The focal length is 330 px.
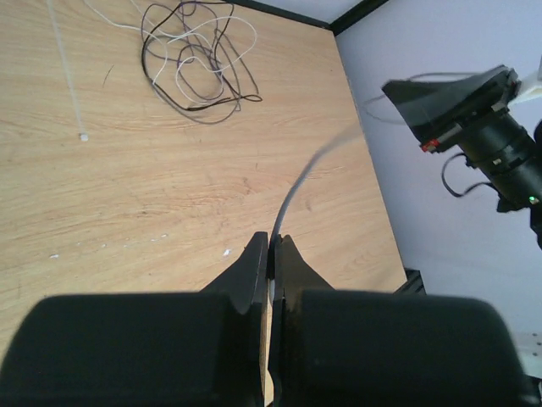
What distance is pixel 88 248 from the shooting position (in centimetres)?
39.3

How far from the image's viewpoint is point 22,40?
0.39 metres

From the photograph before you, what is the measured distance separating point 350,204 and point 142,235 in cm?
49.0

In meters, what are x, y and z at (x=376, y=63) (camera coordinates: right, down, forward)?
(0.283, -0.371, 0.890)

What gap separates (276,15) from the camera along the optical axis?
729 millimetres

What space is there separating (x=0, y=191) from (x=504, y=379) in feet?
1.46

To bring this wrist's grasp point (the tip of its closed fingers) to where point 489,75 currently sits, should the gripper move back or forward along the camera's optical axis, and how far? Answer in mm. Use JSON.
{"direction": "forward", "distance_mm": 172}

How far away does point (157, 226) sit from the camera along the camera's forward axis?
456mm

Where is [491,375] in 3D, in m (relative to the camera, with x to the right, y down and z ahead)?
(0.020, 0.015, 0.029)

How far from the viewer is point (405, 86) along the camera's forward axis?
14.85 inches

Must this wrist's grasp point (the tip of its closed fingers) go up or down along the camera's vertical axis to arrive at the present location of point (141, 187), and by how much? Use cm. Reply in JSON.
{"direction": "up", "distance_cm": 3.7}

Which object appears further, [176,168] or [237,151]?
[237,151]

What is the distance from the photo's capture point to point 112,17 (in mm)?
472

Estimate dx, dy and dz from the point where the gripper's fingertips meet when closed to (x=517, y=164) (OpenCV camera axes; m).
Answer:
(0.261, -0.055, 0.190)

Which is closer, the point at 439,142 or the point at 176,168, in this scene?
the point at 439,142

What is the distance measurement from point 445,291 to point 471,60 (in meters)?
0.58

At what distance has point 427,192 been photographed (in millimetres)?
872

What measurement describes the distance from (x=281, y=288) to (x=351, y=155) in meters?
0.78

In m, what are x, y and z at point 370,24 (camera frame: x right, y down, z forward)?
(0.264, -0.471, 0.879)

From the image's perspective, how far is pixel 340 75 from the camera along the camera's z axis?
0.86 metres

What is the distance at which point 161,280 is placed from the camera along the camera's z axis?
0.44 meters

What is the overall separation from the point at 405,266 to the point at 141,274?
77.2 centimetres

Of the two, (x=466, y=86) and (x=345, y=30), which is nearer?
(x=466, y=86)

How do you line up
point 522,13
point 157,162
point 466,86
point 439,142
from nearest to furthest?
point 466,86, point 439,142, point 157,162, point 522,13

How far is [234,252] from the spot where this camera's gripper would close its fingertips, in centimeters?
39.1

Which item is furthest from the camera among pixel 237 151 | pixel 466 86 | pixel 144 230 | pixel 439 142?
pixel 237 151

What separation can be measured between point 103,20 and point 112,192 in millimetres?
246
